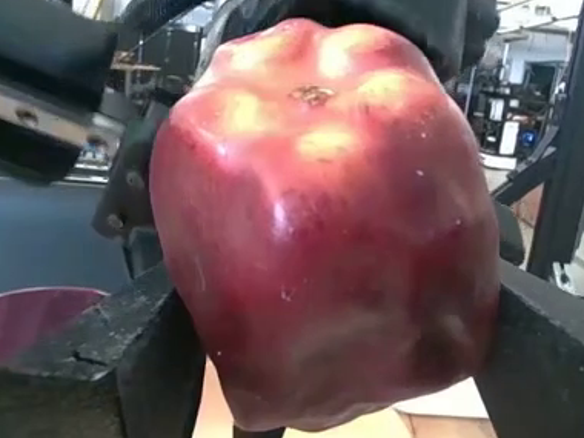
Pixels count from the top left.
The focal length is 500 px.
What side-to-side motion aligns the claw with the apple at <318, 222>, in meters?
Left: 0.005 meters
